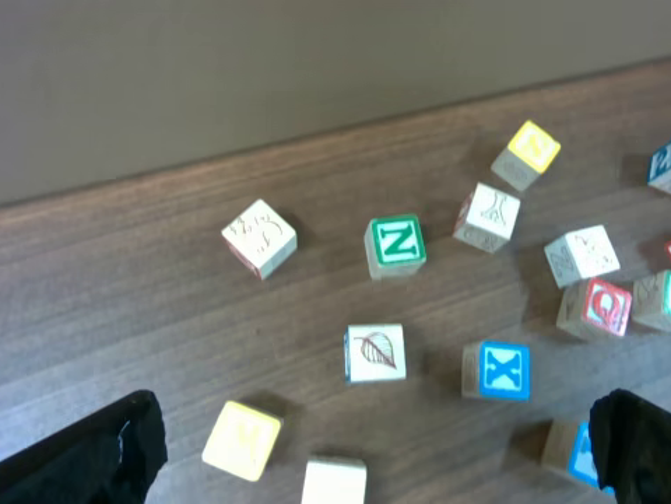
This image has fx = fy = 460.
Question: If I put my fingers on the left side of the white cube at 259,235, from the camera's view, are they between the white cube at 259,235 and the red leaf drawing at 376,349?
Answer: No

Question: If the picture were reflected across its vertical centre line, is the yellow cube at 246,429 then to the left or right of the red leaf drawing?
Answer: Right

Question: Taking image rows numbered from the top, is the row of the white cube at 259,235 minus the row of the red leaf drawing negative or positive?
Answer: Negative

